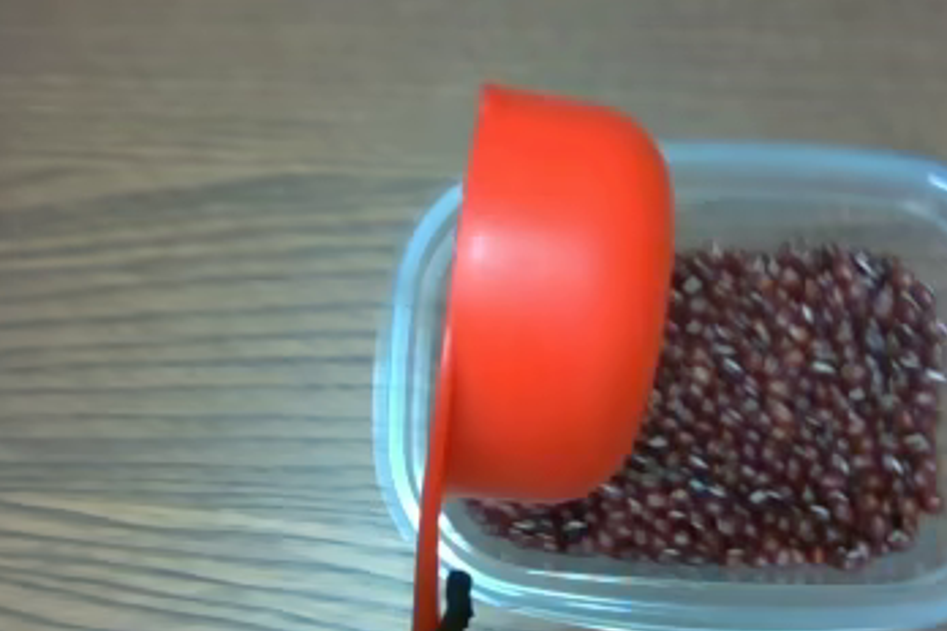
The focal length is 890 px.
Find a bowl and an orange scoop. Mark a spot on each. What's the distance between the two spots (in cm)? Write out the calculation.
Bowl: pixel (768, 194), depth ≈ 22.4 cm
Orange scoop: pixel (561, 257), depth ≈ 11.3 cm
Offset across the image ≈ 7.6 cm
Depth offset = 22.4 - 11.3 = 11.1 cm
Straight-line distance = sqrt(offset across the image^2 + depth offset^2) = sqrt(7.6^2 + 11.1^2) = 13.5 cm
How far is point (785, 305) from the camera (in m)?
0.251
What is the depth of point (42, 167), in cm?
31.9
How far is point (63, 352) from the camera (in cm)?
30.8
